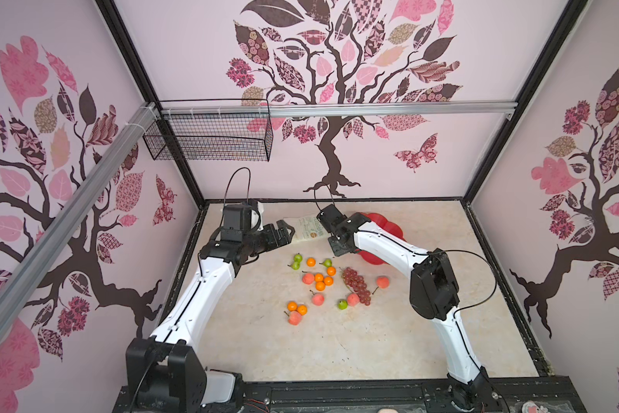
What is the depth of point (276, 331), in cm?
88.6
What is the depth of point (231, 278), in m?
0.563
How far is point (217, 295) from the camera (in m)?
0.525
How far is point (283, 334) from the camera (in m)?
0.880
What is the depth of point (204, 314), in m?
0.481
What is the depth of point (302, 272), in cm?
100.8
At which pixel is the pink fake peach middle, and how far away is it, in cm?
(317, 299), 90.6 cm
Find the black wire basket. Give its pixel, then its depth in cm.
(169, 141), 97.5 cm
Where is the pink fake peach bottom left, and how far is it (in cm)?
(294, 318), 86.7 cm
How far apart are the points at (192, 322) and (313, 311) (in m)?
0.518
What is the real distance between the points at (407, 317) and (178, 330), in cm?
70.1
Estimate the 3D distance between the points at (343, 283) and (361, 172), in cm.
49.0
